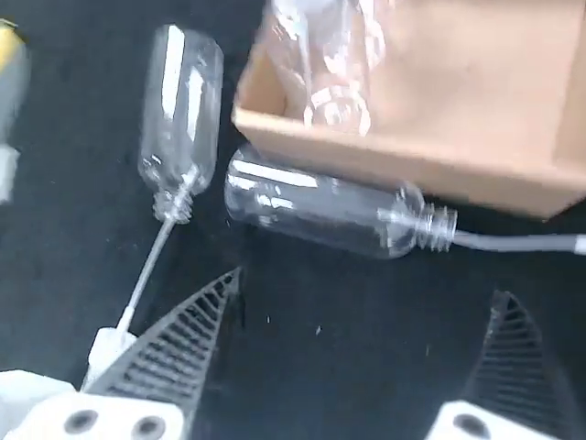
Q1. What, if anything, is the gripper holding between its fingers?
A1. Nothing between its fingers

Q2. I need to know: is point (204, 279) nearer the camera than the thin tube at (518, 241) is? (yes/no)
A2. no

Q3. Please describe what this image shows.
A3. The image shows clear plastic bottles with thin tubes in their necks lying on a dark surface beside an open cardboard box that holds further clear plastic items, with two ribbed gripper fingers in the foreground.

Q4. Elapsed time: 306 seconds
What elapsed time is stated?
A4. The stated elapsed time is 306 seconds.

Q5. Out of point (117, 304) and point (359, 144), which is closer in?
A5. point (359, 144)

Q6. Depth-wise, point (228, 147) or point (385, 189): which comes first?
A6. point (385, 189)

